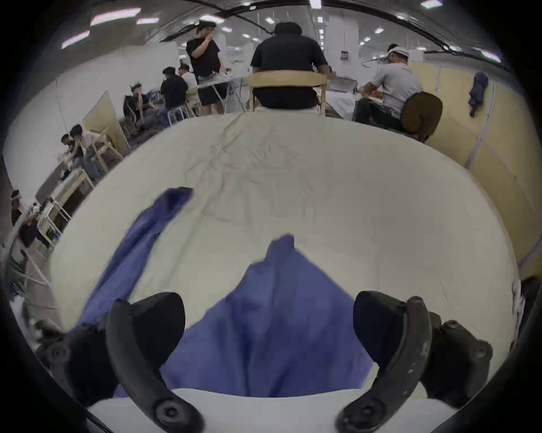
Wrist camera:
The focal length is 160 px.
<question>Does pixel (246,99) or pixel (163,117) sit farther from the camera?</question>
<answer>pixel (163,117)</answer>
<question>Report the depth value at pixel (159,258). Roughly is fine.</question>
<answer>approximately 204 millimetres</answer>
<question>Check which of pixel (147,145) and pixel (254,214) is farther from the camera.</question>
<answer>pixel (147,145)</answer>
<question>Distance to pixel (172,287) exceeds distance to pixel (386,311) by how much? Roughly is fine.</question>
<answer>approximately 120 millimetres</answer>
